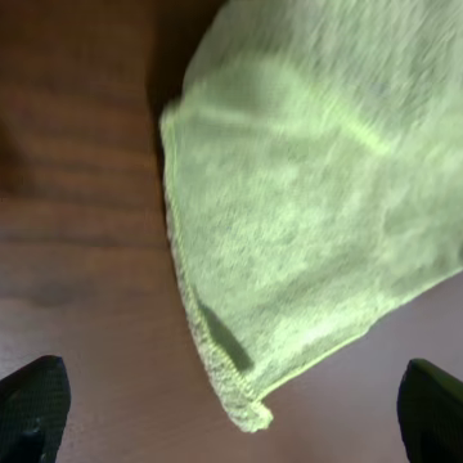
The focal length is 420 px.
### On which side of the green cloth at 387,210 do the gripper's jaws appear in the photo, left or right?
left

### Advancing 7.7cm: do the gripper fingertips stop short of the green cloth at 387,210? Return a boolean.
true

